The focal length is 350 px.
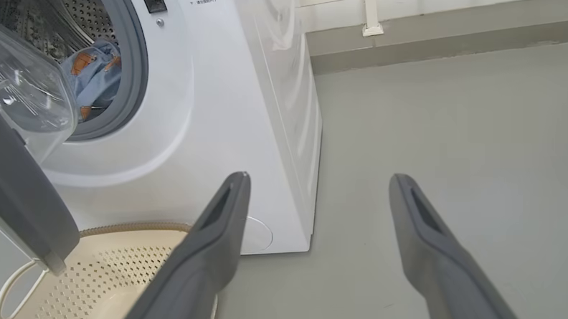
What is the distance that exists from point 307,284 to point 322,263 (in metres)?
0.042

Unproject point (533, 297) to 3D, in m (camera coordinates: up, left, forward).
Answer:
(-0.179, -0.324, 0.440)

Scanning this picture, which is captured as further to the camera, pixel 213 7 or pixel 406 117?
pixel 406 117

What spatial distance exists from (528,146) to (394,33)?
56.4 centimetres

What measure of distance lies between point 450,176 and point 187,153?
47.2 cm

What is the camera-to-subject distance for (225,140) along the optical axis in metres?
0.453

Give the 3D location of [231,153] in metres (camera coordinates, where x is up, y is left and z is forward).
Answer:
(0.008, 0.068, 0.465)

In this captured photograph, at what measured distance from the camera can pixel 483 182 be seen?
23.94 inches

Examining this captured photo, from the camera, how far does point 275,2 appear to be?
0.487m

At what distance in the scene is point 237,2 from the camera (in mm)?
352

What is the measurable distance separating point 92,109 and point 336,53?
716 mm

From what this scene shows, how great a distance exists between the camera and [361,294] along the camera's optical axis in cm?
51.1

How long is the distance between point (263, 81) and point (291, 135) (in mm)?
134

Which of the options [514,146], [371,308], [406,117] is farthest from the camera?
[406,117]

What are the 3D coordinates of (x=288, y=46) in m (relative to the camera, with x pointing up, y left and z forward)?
(0.186, -0.008, 0.559)

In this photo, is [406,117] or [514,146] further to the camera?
[406,117]

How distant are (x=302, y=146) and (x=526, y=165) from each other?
0.415m

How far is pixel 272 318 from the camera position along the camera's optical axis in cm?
52.3

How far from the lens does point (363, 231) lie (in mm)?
597

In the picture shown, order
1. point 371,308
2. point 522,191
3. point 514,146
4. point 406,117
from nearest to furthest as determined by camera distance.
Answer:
point 371,308 < point 522,191 < point 514,146 < point 406,117

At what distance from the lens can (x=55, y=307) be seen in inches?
22.59

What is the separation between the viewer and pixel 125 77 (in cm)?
43.4

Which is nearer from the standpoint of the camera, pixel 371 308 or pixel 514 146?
pixel 371 308
